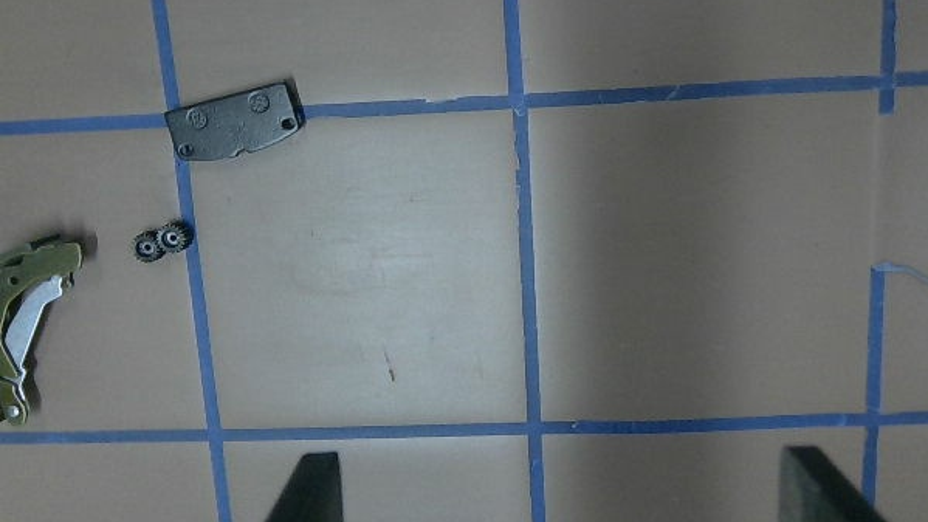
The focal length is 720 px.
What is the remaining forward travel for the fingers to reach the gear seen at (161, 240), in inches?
13.6 inches
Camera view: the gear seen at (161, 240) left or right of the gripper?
Left
